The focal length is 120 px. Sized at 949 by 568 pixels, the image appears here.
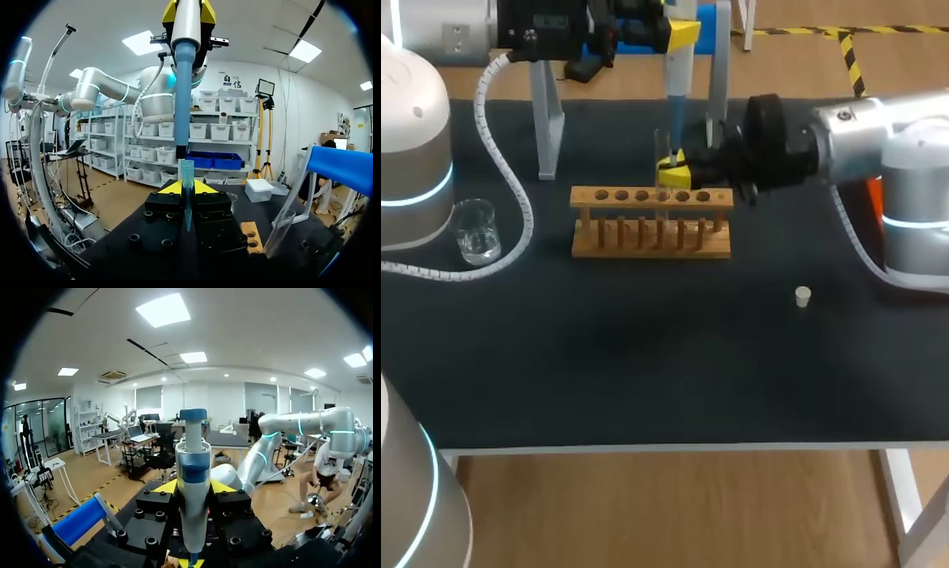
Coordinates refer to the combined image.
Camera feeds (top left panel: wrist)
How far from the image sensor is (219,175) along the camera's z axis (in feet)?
6.60

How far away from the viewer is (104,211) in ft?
3.65

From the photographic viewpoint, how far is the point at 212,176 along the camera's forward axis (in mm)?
1951

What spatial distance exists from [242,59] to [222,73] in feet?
1.84

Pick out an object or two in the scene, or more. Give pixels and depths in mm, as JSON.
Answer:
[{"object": "pipette", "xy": [185, 76], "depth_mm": 80}]

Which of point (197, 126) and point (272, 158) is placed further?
point (272, 158)

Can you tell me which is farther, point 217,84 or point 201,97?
point 217,84

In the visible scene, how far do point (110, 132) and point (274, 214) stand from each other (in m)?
2.75

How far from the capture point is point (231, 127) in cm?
175.0

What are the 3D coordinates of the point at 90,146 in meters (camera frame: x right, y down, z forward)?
(-2.662, 0.265, 2.538)

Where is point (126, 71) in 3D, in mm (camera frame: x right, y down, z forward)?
(-1684, -1753, 2686)

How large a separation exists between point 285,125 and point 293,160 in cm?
78.6

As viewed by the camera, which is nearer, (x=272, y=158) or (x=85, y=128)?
(x=272, y=158)

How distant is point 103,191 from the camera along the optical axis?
160.1cm

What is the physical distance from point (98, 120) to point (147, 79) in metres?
3.54

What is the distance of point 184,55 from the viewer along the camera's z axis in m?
0.08

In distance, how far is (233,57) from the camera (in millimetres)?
2024

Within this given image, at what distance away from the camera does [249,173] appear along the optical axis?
200.3 centimetres
